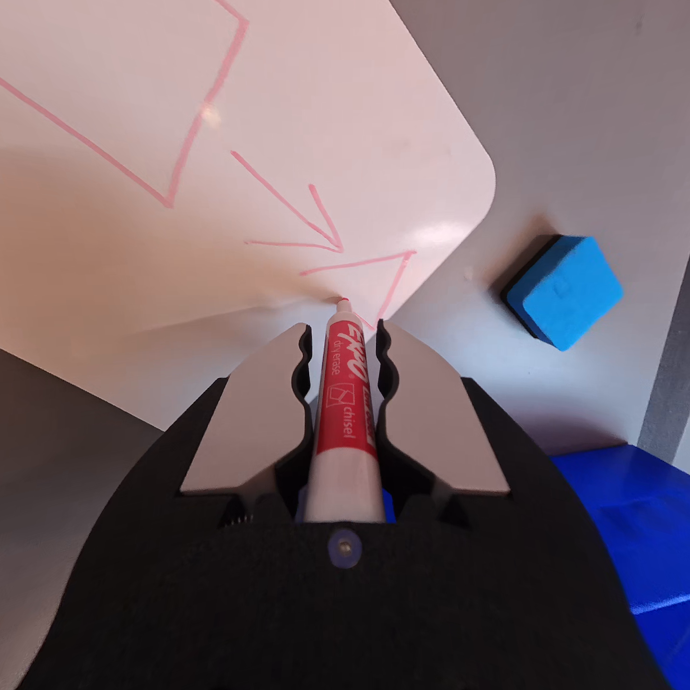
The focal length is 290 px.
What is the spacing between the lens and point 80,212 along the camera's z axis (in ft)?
0.415

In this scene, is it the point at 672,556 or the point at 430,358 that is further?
the point at 672,556

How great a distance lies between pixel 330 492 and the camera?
0.203ft

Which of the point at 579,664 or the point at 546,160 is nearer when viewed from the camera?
the point at 579,664

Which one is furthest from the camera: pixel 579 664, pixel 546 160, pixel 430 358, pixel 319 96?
pixel 546 160

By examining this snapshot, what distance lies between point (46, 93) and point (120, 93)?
0.026m

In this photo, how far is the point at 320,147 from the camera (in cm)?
13.3

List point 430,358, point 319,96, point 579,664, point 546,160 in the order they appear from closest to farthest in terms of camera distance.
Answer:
point 579,664
point 430,358
point 319,96
point 546,160

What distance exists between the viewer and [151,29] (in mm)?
110

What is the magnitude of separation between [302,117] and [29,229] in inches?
5.05

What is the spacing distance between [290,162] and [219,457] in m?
0.128

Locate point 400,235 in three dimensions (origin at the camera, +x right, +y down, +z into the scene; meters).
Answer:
(0.030, -0.058, 0.154)

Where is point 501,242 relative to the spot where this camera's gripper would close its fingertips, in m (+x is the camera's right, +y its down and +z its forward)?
(0.090, -0.051, 0.022)

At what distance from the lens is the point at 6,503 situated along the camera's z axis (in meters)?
0.171

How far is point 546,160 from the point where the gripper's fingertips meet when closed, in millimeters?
140

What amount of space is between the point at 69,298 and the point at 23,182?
0.049m

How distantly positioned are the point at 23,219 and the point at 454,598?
0.645 ft

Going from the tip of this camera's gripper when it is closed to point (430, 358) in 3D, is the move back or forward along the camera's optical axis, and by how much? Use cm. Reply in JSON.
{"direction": "back", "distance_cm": 4.2}

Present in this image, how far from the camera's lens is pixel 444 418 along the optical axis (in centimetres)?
7.9

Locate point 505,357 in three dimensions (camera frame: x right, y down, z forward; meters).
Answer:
(0.109, 0.009, 0.196)

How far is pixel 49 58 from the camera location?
108mm

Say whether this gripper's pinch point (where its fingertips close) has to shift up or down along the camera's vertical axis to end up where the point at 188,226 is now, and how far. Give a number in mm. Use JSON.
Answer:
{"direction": "up", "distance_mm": 47}

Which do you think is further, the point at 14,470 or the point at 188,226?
the point at 14,470

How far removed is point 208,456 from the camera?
0.069 meters

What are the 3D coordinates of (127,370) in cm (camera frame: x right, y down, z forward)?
(-11.7, 1.4, 15.5)

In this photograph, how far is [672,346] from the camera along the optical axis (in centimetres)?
21.9

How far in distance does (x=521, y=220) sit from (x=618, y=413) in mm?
191
